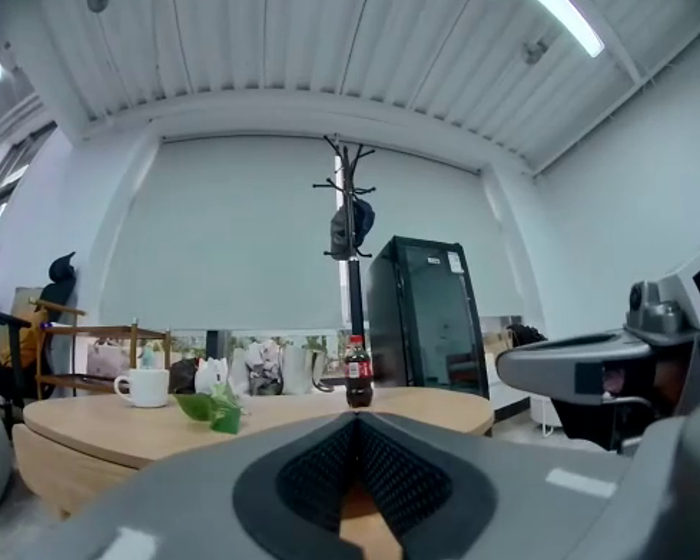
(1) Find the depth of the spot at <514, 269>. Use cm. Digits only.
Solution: 190.5
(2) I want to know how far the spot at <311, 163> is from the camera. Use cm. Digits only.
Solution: 181.9
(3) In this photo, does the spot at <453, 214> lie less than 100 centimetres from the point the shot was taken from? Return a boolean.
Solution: False
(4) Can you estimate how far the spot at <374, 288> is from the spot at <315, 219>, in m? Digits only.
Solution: 0.805
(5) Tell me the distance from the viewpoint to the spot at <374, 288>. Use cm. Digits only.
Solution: 110.6
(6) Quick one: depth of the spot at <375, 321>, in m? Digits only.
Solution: 1.070
